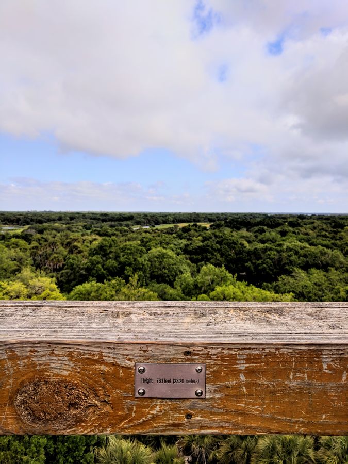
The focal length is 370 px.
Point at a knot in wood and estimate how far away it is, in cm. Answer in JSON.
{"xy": [51, 403], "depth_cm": 39.2}
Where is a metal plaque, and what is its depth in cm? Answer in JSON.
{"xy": [170, 380], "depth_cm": 38.7}
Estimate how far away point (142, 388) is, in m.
0.389
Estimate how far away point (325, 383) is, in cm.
39.5
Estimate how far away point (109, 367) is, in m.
0.390
